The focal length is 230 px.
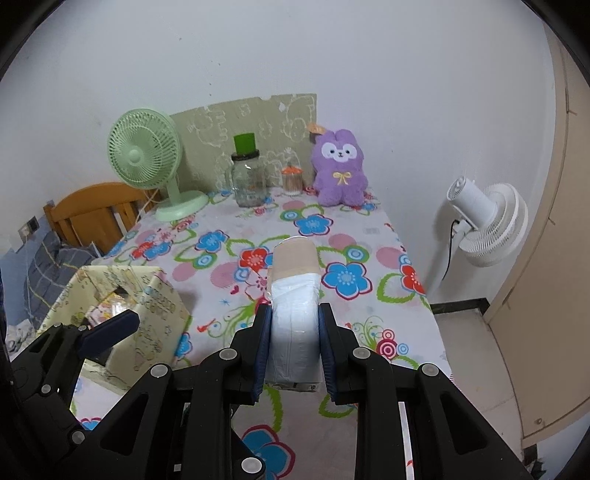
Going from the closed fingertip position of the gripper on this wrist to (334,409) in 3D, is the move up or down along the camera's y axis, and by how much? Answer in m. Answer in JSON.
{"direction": "down", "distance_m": 0.128}

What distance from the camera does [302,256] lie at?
137 millimetres

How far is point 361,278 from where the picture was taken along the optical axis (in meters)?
0.349

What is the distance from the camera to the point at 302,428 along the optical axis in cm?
18.1

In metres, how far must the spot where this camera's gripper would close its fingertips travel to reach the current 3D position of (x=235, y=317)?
0.201

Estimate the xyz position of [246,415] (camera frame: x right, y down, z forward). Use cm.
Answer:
(-5.0, 17.3, 19.5)

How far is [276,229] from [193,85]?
0.512 meters

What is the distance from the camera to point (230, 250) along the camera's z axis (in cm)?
42.1

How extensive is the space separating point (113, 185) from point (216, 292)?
2.355ft

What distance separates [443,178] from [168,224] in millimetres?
868

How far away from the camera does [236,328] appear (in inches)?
11.33

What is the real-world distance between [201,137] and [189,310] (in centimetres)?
53.8

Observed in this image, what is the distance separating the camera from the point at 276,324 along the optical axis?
11.1 centimetres

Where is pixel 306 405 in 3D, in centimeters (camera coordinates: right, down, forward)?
(1.4, 16.2, 20.3)

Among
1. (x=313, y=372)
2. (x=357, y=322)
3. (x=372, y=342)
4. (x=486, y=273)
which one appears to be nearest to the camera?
(x=313, y=372)

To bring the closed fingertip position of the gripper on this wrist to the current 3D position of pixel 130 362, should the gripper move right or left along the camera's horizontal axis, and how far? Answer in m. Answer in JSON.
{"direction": "left", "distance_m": 0.164}

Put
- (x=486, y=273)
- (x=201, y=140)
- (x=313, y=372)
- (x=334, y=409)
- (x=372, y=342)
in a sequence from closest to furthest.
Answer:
1. (x=313, y=372)
2. (x=334, y=409)
3. (x=372, y=342)
4. (x=201, y=140)
5. (x=486, y=273)

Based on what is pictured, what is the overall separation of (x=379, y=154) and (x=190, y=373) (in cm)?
69.7

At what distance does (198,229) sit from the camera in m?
0.509

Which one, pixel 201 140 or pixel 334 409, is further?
pixel 201 140

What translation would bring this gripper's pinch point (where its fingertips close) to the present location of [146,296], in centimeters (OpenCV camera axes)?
(-16.3, 1.2, 8.2)

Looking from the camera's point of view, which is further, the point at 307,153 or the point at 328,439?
the point at 307,153

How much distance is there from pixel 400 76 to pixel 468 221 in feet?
1.543

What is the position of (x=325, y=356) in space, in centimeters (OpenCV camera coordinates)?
(1.3, 4.4, 8.8)

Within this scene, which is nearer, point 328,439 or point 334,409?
point 328,439

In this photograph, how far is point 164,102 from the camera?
1.671ft

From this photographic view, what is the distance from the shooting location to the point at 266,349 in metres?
0.094
